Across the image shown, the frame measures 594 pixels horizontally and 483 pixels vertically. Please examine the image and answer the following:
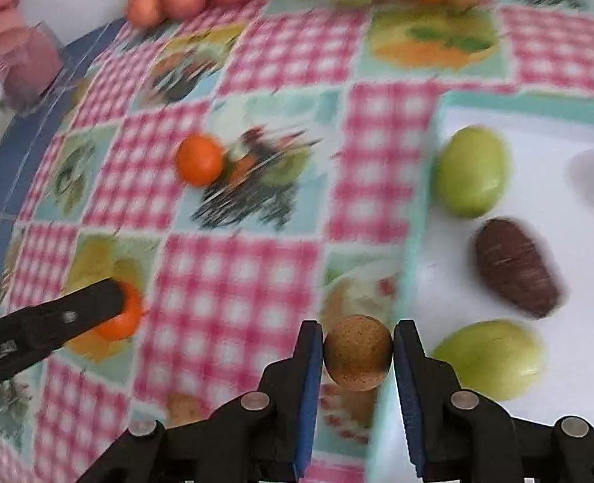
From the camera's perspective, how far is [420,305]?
0.18m

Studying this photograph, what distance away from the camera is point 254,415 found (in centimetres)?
7.5

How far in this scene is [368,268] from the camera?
204 millimetres

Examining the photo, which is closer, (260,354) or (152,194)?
(260,354)

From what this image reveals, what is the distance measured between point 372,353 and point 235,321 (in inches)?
4.86

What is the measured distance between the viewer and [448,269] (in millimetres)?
184

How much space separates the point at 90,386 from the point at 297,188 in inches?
8.77

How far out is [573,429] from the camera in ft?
0.18

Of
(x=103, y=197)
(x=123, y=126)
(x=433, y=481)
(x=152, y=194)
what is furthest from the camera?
(x=123, y=126)

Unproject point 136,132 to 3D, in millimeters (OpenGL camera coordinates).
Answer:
(-163, 106, -331)

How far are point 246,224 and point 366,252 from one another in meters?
0.08

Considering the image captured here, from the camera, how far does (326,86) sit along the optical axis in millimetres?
261

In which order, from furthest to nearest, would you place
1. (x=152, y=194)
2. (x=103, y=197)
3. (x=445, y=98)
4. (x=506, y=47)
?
(x=103, y=197), (x=152, y=194), (x=506, y=47), (x=445, y=98)

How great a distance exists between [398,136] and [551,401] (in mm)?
185

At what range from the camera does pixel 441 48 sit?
24.0cm

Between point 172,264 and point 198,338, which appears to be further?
point 172,264

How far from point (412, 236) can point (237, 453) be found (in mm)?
134

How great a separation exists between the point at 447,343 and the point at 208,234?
172 millimetres

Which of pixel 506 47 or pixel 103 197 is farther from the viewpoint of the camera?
pixel 103 197

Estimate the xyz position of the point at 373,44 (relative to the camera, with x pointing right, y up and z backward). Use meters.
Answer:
(0.057, 0.161, -0.263)

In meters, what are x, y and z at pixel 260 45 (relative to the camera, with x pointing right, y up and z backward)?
(-0.040, 0.182, -0.311)

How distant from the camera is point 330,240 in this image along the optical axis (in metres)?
0.22

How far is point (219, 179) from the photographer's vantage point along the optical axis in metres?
0.27
